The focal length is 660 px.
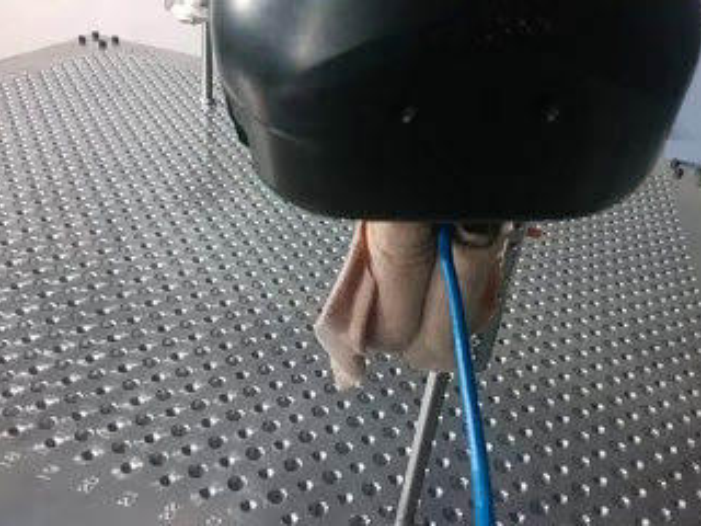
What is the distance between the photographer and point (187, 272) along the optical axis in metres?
0.462

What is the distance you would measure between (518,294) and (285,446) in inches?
8.89

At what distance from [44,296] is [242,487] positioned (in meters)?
0.196

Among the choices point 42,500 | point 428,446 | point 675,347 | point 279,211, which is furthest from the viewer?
point 279,211

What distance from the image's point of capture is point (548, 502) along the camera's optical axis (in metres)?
0.319

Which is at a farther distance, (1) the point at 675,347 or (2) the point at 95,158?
(2) the point at 95,158

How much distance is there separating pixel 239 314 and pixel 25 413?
134mm

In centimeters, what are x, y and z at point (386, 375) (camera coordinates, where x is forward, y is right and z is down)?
(38.9, 2.1, 6.7)

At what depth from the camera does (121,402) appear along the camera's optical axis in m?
0.349

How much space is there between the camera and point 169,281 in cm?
45.0

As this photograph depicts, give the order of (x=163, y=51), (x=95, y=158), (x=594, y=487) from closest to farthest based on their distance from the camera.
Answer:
(x=594, y=487), (x=95, y=158), (x=163, y=51)

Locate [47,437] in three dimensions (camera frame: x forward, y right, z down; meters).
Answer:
(0.324, -0.145, 0.083)

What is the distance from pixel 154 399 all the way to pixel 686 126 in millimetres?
781

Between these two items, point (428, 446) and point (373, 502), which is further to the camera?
point (373, 502)

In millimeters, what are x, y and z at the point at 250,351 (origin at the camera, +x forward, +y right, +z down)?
(395, -59, 53)

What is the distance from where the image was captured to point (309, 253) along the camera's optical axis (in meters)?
0.506

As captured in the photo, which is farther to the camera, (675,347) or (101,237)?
(101,237)

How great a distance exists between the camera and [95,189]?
552mm

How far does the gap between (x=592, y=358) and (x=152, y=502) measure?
0.921ft

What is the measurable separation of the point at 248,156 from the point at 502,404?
373mm

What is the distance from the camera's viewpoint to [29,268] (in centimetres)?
44.5

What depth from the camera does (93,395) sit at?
351mm

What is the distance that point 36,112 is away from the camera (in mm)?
675
